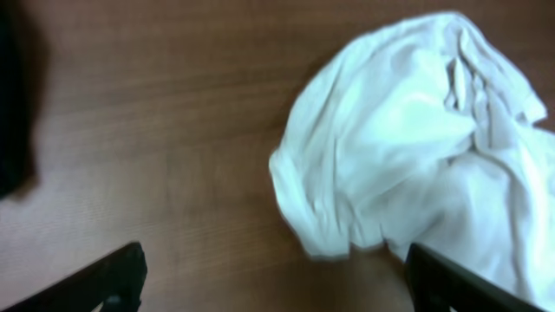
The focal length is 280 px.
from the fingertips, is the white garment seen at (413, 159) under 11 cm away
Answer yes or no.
No.

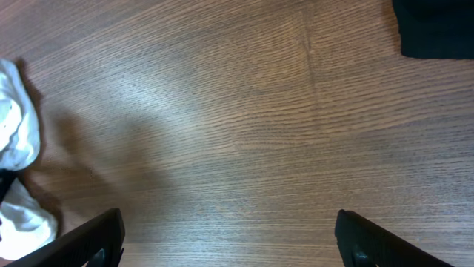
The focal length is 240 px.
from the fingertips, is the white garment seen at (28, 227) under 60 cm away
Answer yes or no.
Yes.

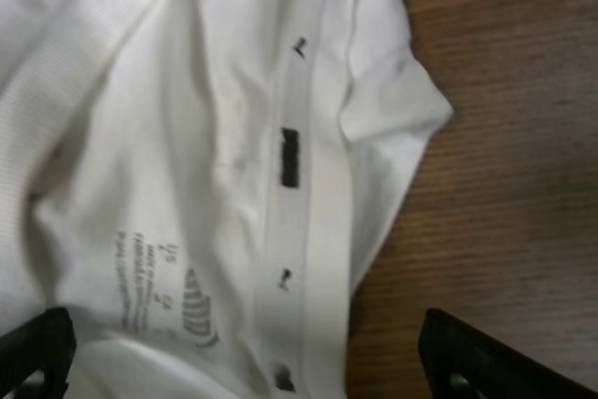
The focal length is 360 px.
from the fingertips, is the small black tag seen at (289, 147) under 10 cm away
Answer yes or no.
Yes.

